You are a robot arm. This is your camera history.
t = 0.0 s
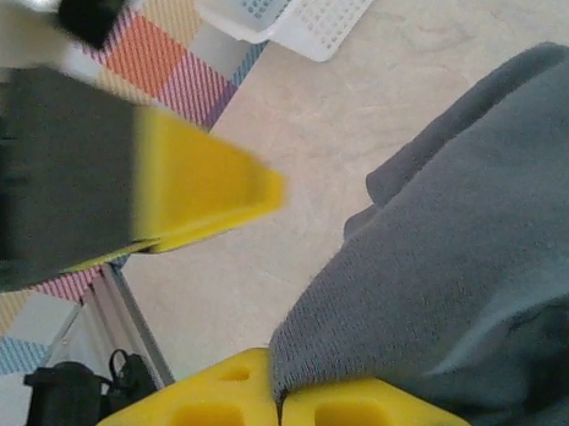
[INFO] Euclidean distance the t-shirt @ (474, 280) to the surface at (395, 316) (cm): 2.0
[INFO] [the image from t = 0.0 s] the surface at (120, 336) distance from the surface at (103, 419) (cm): 18.9
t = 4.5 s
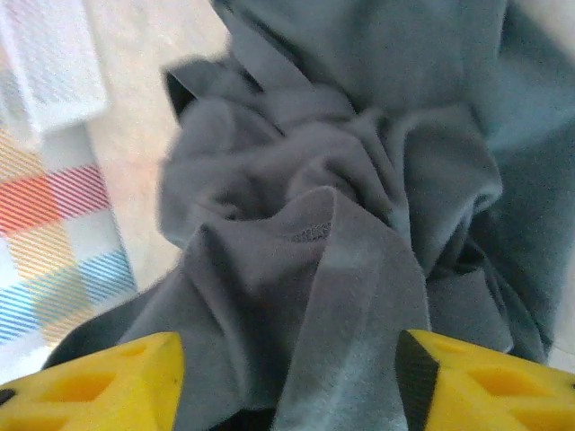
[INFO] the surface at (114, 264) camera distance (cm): 70.2
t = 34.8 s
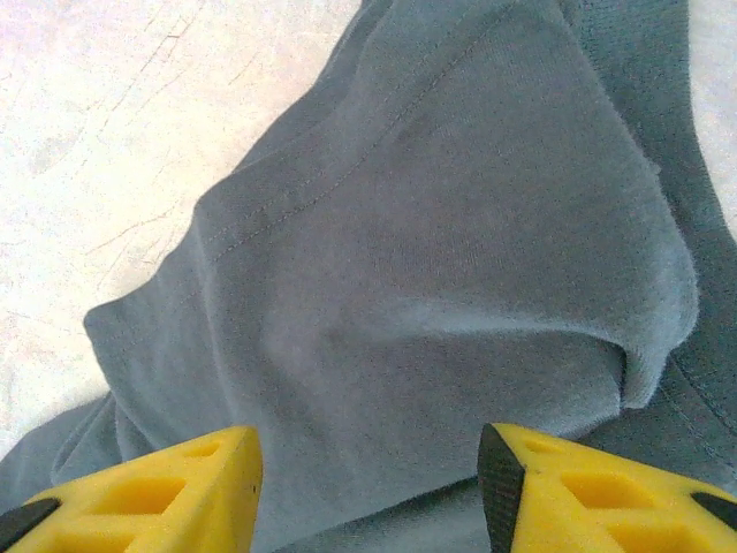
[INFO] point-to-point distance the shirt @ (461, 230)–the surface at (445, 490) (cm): 8.3
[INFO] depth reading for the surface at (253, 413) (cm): 15.4
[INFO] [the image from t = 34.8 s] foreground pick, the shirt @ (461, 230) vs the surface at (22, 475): shirt @ (461, 230)
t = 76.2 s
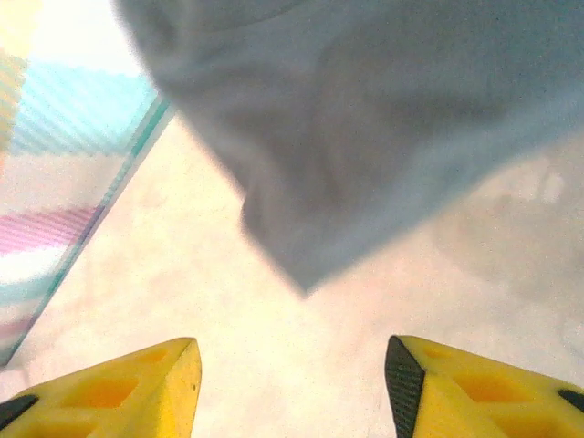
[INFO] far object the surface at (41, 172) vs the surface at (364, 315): surface at (41, 172)
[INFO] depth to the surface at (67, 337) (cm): 45.5
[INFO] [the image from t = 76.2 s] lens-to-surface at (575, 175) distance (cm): 11.7
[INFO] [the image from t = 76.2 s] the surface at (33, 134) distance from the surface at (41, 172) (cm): 4.7
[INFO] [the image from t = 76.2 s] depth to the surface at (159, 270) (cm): 29.0
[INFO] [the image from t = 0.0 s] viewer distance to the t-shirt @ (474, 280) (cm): 9.6
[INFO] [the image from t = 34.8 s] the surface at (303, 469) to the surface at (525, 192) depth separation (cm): 4.7
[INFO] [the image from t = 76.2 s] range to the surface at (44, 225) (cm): 34.7
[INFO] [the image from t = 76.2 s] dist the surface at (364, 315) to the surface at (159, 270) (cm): 18.3
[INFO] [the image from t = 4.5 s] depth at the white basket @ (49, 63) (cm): 41.8
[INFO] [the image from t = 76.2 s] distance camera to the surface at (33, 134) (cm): 23.9
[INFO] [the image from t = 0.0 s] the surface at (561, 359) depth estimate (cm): 14.5
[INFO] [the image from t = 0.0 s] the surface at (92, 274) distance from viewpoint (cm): 76.3
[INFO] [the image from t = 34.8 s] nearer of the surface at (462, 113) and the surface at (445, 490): surface at (462, 113)
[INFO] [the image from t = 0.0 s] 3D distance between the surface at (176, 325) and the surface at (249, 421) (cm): 53.2
